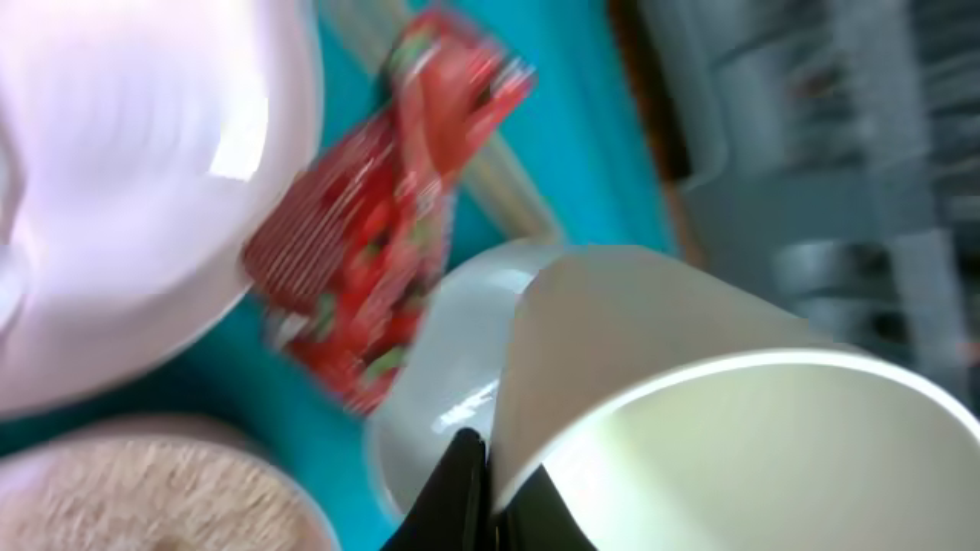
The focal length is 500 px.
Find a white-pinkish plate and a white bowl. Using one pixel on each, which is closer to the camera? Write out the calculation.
White-pinkish plate: at (161, 91), depth ≈ 15.5 cm
White bowl: at (440, 400), depth ≈ 21.2 cm
Depths: 15.5 < 21.2
Closer: white-pinkish plate
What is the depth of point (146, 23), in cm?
15.1
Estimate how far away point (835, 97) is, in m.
0.171
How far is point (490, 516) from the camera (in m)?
0.068
